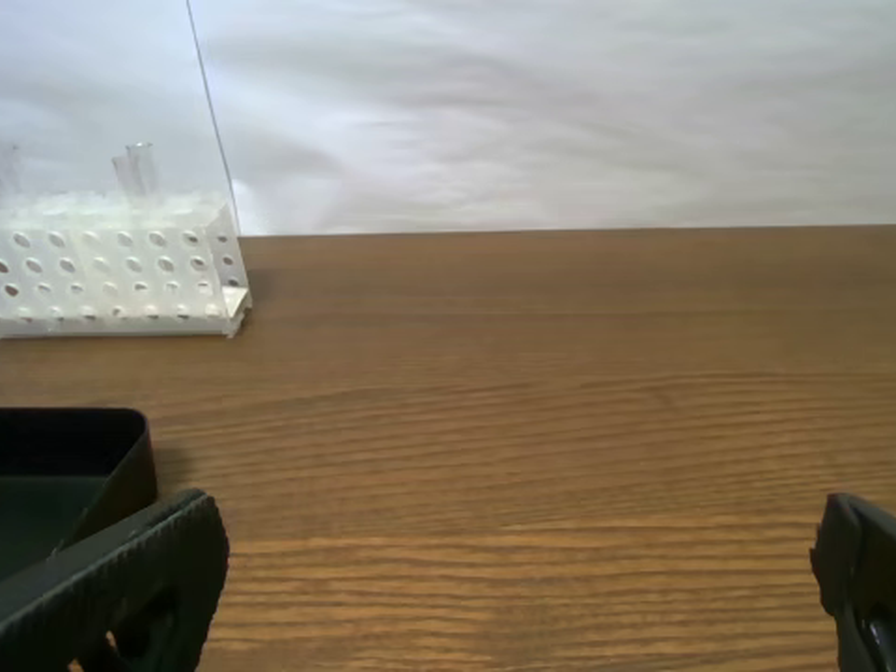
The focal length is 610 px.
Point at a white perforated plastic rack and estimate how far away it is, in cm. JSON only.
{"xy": [75, 264], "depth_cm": 42.5}
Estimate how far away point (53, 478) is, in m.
0.333
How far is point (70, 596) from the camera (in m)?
0.069
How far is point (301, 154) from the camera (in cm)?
57.5
